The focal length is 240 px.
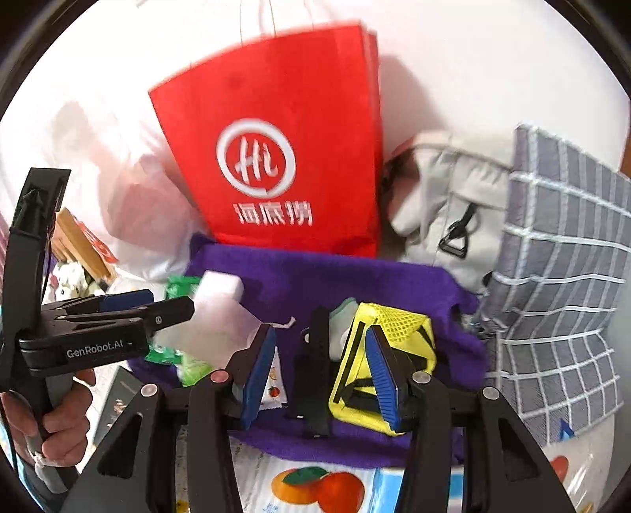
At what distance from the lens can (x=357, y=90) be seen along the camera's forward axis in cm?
14.7

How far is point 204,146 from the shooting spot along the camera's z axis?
0.675ft

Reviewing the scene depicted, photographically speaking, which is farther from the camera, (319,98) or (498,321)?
(498,321)

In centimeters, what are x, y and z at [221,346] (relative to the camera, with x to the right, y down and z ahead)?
(-9.4, 7.4, 21.0)

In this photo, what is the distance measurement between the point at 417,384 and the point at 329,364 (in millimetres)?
161

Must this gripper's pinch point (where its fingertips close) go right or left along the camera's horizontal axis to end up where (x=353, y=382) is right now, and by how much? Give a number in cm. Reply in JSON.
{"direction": "right", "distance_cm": 2.5}

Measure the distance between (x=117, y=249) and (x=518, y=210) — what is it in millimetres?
440

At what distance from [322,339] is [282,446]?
0.367ft

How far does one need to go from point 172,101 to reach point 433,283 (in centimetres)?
33.4

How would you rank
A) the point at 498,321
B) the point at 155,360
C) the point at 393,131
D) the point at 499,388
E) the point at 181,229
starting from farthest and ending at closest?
1. the point at 181,229
2. the point at 393,131
3. the point at 155,360
4. the point at 498,321
5. the point at 499,388

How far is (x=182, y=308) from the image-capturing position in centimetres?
15.2

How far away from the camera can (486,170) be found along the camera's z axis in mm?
168

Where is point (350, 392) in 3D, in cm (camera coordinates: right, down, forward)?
(2.4, 9.8, 17.4)

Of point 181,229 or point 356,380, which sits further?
point 181,229

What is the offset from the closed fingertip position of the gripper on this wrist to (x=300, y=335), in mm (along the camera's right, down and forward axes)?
(-22, 33, 117)

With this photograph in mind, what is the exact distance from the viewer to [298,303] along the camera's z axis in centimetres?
27.9

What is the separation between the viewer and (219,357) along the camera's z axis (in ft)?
0.672

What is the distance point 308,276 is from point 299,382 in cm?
12.4

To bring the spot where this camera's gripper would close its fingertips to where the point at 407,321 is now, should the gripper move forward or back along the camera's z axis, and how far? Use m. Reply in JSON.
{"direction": "forward", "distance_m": 0.034}

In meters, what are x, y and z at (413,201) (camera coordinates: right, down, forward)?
(0.099, -0.072, 0.241)

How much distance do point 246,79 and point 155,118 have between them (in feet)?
0.943

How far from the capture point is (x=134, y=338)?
0.095m

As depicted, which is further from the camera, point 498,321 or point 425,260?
point 425,260

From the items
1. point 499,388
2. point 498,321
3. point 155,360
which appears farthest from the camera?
point 155,360

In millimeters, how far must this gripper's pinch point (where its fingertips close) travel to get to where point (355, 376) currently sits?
68

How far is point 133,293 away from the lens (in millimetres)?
173

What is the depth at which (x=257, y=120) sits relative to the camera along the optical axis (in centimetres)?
17.8
